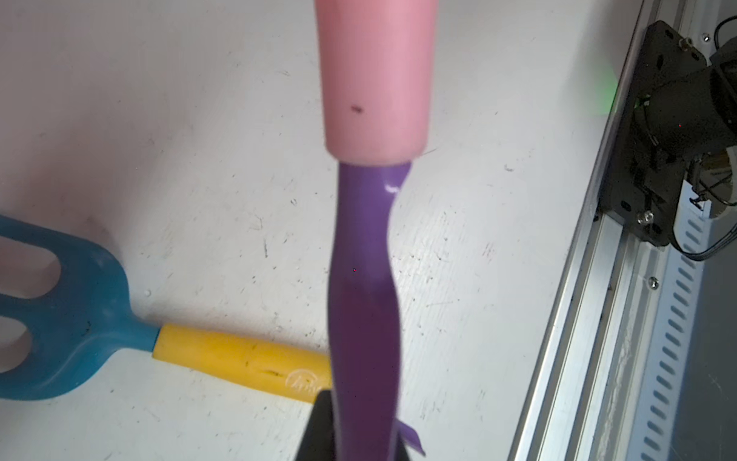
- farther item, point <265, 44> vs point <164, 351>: Point <265, 44>
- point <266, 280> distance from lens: 25 cm
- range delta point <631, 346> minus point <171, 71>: 11 cm
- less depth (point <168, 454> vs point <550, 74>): Point <168, 454>
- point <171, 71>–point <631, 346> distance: 39 cm
